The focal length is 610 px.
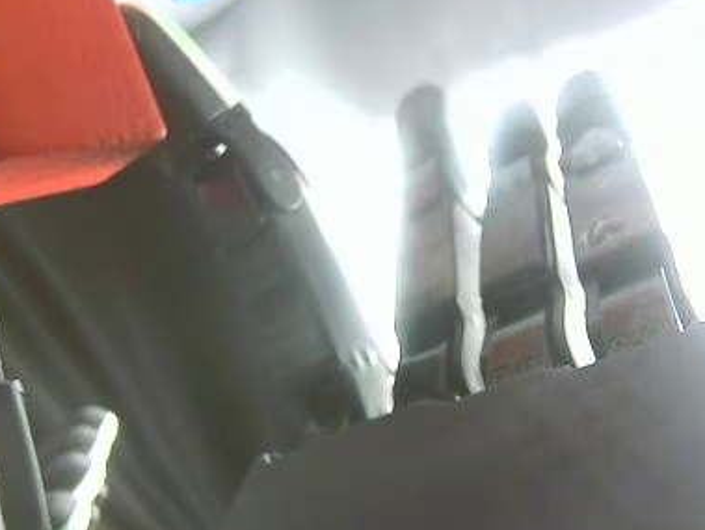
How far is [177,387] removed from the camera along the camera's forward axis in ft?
2.49

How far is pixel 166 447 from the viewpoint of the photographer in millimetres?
754

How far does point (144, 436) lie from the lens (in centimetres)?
75.3

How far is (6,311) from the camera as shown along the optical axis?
73.9 centimetres
